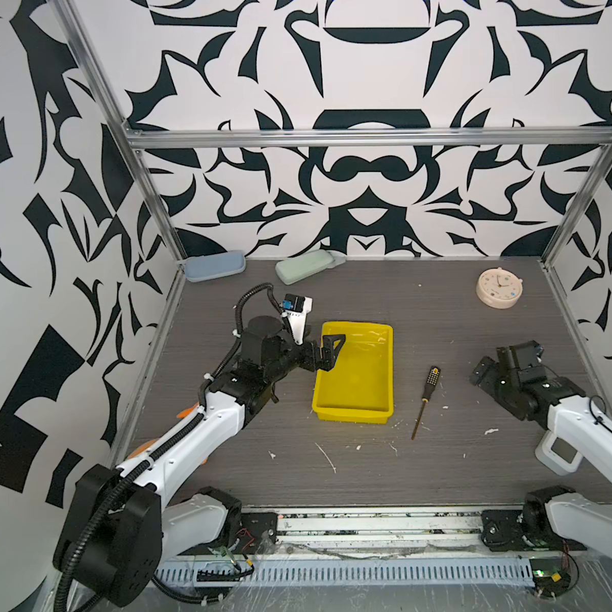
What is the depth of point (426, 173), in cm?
105.7
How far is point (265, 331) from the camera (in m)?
0.631
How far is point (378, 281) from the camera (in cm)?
118.2
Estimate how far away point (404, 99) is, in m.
0.901
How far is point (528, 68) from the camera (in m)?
0.848
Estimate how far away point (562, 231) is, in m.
1.171
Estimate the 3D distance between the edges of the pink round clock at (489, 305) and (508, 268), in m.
0.140
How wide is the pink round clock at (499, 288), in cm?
12.9
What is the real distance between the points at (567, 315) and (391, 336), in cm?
57.7
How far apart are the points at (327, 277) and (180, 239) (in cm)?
47.9
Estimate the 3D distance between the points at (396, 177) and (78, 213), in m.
0.760
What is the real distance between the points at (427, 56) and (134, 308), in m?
0.934
